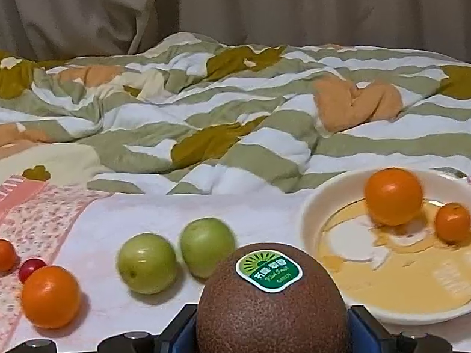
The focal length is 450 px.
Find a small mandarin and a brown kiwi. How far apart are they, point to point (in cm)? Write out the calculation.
Small mandarin: pixel (452, 222), depth ≈ 39.7 cm
Brown kiwi: pixel (272, 322), depth ≈ 11.8 cm
Offset across the image ≈ 16.9 cm
Depth offset = 39.7 - 11.8 = 27.9 cm
Straight-line distance = √(offset across the image² + depth offset²) = √(16.9² + 27.9²) = 32.6 cm
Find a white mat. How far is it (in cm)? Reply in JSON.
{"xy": [265, 210], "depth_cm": 47.8}
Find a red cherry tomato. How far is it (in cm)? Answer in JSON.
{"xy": [32, 268], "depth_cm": 39.4}
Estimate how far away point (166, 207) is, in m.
0.497
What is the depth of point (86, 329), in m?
0.365
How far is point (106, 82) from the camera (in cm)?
118.2
